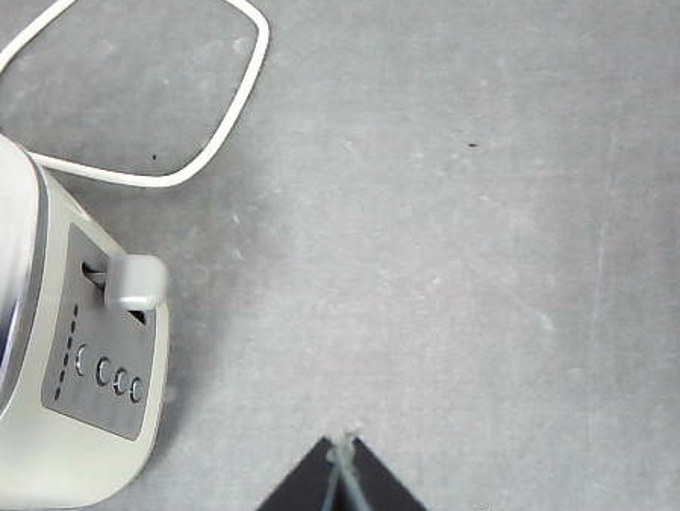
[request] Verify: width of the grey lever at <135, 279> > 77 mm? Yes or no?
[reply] No.
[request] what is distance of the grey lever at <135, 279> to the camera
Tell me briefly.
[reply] The camera is separated from the grey lever at <135, 279> by 312 mm.
